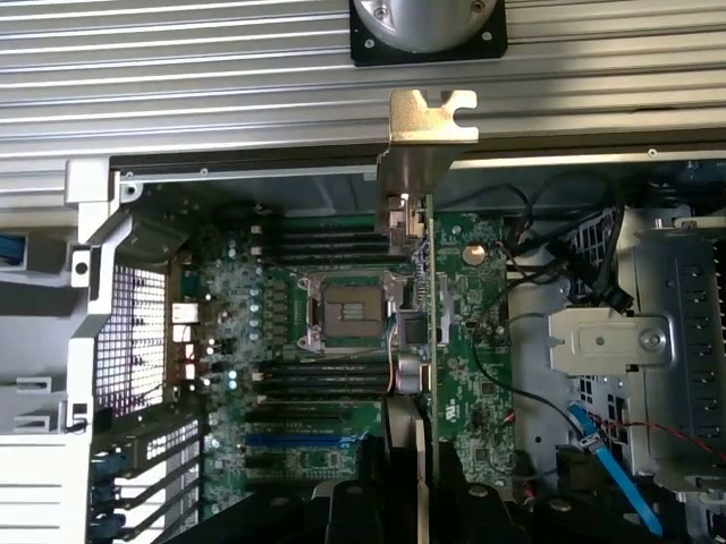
To fit around the silver bracket at (593, 340), the fingers should spread 47 millimetres.
From one end to the other, the silver bracket at (593, 340) is roughly 83 millimetres.
